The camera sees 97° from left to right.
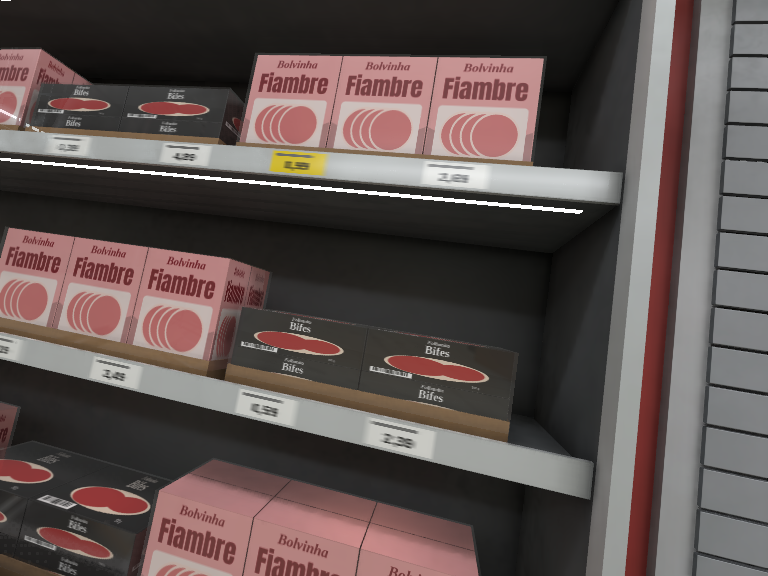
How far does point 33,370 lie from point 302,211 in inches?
33.21

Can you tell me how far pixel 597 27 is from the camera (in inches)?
22.57

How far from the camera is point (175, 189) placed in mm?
678

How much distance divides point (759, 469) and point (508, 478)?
61.3cm

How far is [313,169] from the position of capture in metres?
0.50

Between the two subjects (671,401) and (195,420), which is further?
(195,420)

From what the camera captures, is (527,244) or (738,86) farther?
(738,86)

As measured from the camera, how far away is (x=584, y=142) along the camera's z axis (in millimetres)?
597

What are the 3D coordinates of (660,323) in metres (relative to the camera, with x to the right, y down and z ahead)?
(0.593, 0.076, 0.737)

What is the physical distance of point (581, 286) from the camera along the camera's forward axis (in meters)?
0.51

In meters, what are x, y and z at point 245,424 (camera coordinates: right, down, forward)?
(-0.308, 0.303, 0.763)

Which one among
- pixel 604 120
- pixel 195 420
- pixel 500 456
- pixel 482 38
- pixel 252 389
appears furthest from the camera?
pixel 195 420

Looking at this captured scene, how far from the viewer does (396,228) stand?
69.7cm

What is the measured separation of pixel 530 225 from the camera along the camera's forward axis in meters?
0.55

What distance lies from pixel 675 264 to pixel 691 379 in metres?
0.24

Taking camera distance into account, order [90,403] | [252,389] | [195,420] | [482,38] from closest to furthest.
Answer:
[252,389]
[482,38]
[195,420]
[90,403]

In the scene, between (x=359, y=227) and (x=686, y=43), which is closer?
(x=359, y=227)

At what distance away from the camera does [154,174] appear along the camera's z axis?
607 millimetres

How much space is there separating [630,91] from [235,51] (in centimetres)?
77.7

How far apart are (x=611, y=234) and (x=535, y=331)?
288 millimetres

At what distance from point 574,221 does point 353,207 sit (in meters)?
0.35

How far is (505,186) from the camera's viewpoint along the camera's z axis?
449 millimetres

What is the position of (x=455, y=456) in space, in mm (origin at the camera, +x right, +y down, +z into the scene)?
(87, 205, 419)
